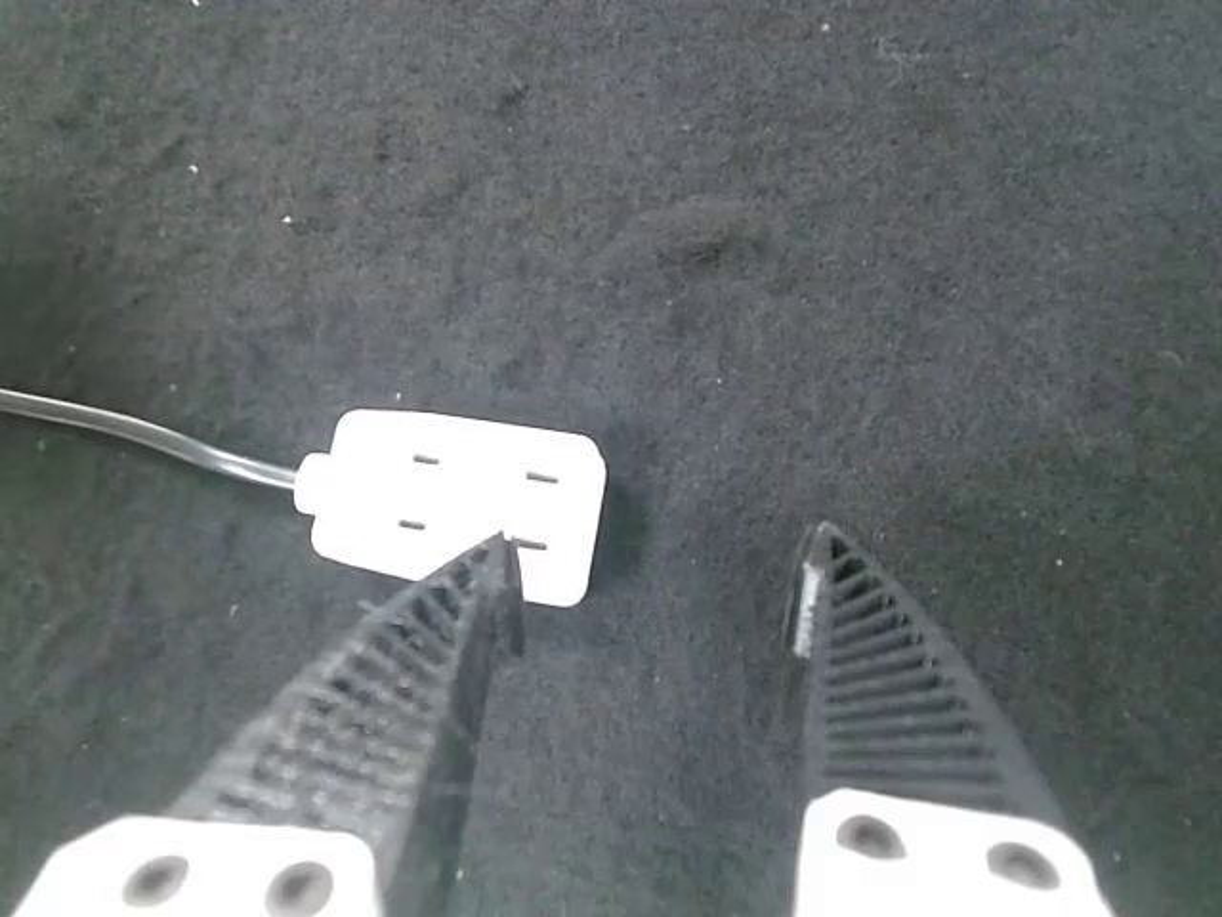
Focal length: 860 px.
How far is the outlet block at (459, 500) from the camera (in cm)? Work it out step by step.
Actual size ≈ 5.8 cm
Edge pixels: (299, 471), (598, 526)
Size in the image = √((598 - 299)² + (526 - 471)²) = 304 px
Depth = focal length · actual size / size in the image = 860 · 5.8 / 304 = 16.4 cm
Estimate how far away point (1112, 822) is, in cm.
14.6
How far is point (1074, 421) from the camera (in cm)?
16.0
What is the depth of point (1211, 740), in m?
0.15
